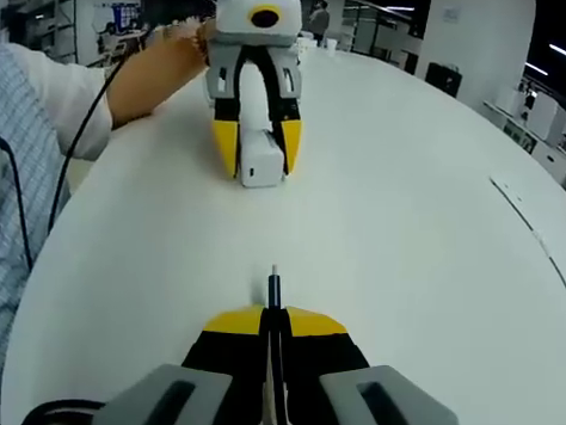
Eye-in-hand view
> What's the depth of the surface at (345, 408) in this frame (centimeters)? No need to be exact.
5 cm
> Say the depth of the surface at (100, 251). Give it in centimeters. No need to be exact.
15 cm
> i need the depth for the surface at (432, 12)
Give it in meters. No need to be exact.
2.10 m
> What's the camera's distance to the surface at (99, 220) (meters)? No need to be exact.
0.17 m
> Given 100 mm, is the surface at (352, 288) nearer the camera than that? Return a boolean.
False
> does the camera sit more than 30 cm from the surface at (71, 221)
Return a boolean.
False
